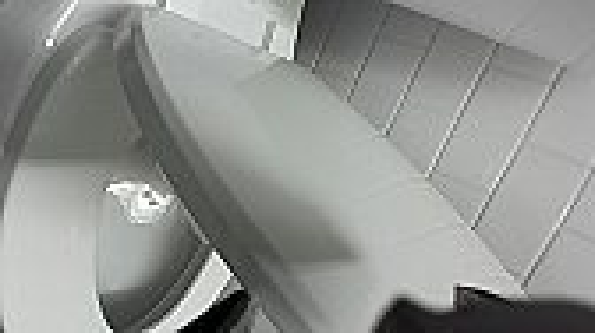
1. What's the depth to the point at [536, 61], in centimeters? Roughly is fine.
Roughly 46 cm from the viewpoint.
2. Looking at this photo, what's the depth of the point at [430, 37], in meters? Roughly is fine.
Roughly 0.52 m from the viewpoint.
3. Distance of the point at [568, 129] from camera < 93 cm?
Yes
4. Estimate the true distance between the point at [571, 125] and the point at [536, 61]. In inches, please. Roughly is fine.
The distance is about 4 in.
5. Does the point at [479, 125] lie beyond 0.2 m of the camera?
Yes
